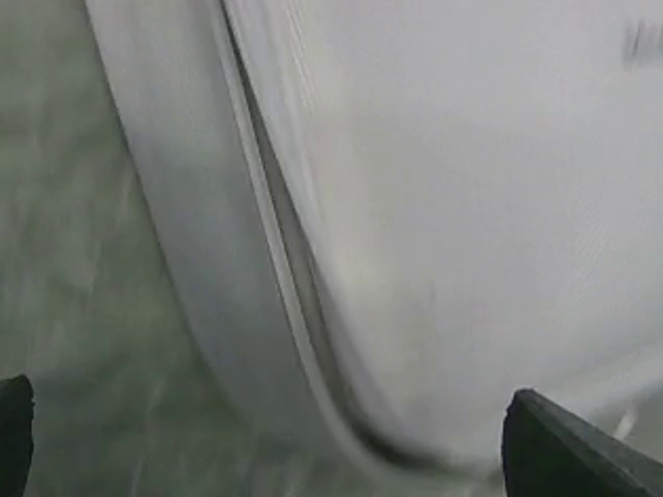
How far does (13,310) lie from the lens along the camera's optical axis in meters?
0.228

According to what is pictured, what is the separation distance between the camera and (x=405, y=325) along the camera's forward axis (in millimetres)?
181

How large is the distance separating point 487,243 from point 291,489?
12.3cm

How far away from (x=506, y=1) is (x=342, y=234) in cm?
6.9

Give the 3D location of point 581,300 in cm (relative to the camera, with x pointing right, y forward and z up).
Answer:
(6.3, 20.9, -1.3)

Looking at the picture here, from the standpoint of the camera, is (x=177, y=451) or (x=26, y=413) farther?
(x=177, y=451)

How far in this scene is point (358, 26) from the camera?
0.172m

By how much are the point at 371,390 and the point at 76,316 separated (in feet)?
0.335

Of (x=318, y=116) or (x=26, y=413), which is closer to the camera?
(x=26, y=413)

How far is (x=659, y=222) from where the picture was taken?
0.222 m

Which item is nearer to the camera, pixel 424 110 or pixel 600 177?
pixel 424 110

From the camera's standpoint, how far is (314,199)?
0.167 m

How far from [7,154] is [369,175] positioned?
0.112 metres

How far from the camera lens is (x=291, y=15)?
16.4cm

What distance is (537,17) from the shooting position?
199 mm

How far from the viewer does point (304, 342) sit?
173 millimetres

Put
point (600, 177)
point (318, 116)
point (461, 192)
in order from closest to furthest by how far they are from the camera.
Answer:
1. point (318, 116)
2. point (461, 192)
3. point (600, 177)

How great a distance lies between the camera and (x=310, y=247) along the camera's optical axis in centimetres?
16.8

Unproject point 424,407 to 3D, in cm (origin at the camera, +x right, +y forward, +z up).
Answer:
(2.1, 18.5, -3.6)

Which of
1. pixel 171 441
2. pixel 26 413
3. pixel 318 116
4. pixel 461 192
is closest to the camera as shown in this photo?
pixel 26 413

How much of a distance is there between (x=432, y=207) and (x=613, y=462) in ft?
0.285

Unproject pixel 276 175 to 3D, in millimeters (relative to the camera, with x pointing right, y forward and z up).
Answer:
(-11, 164, 14)

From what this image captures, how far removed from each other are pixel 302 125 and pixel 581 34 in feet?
0.273
